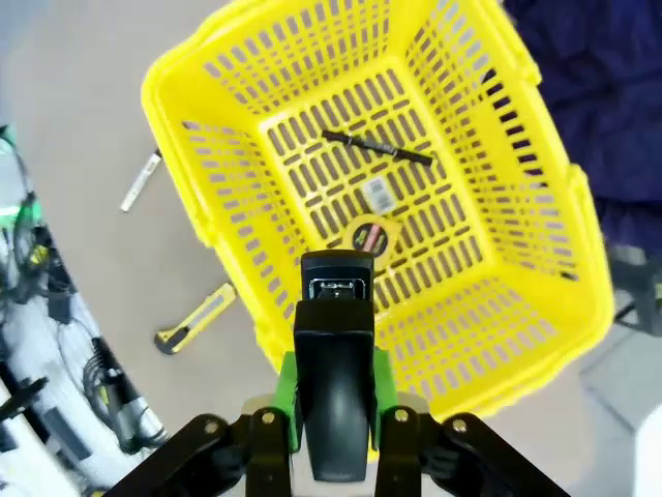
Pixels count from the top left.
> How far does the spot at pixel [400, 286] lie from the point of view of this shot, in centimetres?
43.5
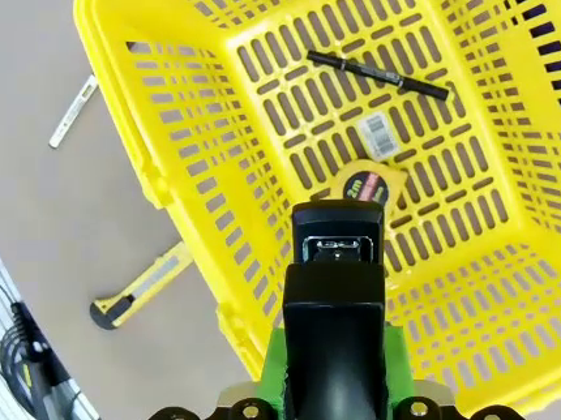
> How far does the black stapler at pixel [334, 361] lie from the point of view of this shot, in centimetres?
11.4
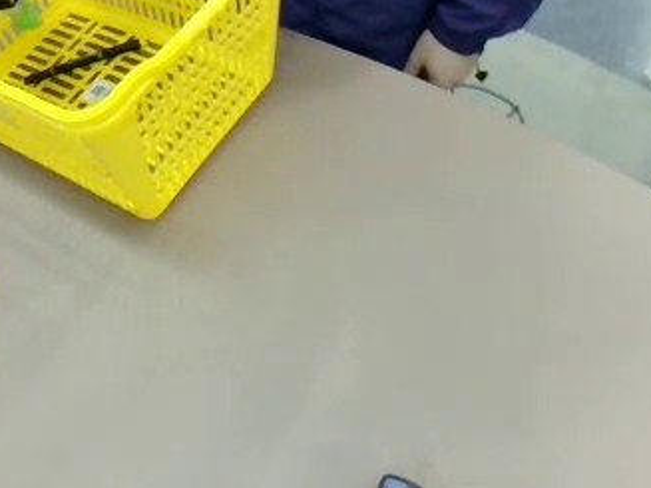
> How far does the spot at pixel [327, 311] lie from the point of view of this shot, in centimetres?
56.2
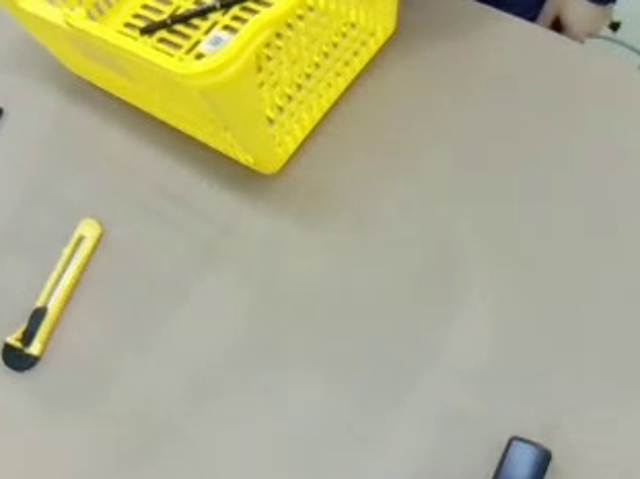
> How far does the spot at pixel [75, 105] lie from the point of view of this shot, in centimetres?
71.2
